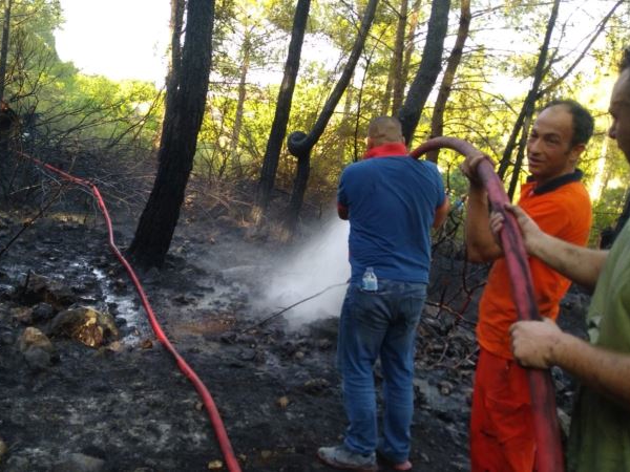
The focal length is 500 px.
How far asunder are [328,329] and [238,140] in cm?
860

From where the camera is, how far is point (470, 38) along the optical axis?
518 inches

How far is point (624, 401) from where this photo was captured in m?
1.21

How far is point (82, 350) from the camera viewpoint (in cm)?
406

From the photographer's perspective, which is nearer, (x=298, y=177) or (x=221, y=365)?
(x=221, y=365)

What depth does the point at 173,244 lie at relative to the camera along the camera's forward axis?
840 cm

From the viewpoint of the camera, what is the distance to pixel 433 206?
334 centimetres

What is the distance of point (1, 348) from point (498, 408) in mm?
3553

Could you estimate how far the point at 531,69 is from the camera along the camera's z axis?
12655 mm

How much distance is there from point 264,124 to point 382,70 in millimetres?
3684

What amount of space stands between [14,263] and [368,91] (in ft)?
35.6

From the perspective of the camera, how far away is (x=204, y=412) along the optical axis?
3542 millimetres

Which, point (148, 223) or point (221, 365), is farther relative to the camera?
point (148, 223)

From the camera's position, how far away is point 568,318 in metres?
8.82

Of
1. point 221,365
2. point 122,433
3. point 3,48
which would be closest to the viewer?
point 122,433

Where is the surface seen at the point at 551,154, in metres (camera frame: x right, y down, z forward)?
(1.15, -0.40, 2.52)

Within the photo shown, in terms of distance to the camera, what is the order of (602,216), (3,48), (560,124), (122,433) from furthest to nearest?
(602,216) → (3,48) → (122,433) → (560,124)

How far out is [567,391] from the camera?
206 inches

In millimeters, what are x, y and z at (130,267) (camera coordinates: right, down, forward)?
(-2316, 401, 6162)

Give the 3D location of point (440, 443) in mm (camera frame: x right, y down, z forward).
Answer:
(969, 1610, 3951)

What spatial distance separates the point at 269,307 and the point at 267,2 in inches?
542

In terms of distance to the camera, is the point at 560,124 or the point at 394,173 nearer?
the point at 560,124

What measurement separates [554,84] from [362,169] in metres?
9.14
